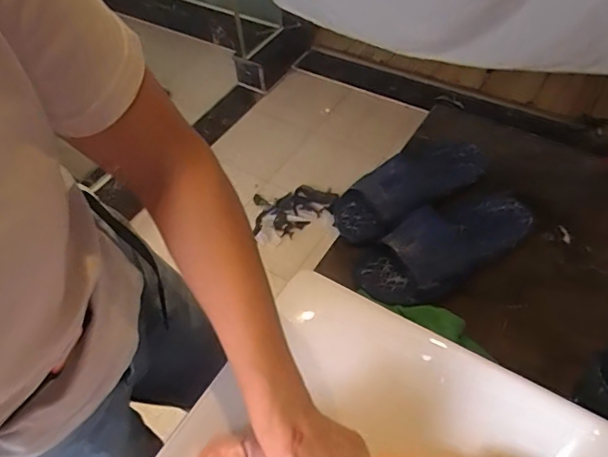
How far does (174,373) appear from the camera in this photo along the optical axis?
66.6cm

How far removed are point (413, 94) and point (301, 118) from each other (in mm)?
477

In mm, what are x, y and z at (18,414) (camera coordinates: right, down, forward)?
(-205, 133, 359)

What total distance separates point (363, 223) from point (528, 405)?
367 millimetres

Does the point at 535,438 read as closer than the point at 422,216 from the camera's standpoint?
Yes

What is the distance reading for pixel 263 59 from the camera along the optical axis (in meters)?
2.274

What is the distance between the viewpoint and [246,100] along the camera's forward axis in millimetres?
2166

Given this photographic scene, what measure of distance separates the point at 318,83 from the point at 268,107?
0.929 feet

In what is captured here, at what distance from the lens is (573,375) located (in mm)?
608

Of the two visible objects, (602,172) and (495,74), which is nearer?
(602,172)

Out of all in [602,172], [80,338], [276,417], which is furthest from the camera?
[602,172]

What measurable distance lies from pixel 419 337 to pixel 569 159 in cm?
51.3

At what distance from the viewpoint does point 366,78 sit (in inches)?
85.92

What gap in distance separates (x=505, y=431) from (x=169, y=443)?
30.4 cm

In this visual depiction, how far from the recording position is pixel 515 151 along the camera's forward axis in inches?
32.93

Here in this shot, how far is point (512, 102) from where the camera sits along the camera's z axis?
6.691 ft

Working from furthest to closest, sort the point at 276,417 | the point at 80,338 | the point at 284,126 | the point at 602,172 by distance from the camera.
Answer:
the point at 284,126, the point at 602,172, the point at 80,338, the point at 276,417

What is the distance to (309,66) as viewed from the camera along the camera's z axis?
227.7 centimetres

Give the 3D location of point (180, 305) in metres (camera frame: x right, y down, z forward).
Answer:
(-0.153, 0.095, 0.621)

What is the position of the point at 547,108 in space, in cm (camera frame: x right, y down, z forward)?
(96.7, -47.5, 198.5)

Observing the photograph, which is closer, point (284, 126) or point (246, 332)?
point (246, 332)

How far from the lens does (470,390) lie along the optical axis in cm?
47.2

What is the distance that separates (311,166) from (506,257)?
48.07 inches
